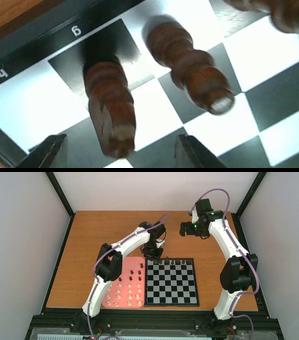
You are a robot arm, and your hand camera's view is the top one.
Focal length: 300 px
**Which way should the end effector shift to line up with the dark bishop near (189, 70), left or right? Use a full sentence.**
With the gripper as reference, the dark bishop near (189, 70) sits to the right.

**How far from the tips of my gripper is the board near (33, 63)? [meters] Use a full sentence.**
The gap from the gripper tips to the board near (33, 63) is around 0.05 meters.

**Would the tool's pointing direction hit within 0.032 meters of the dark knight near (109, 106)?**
yes

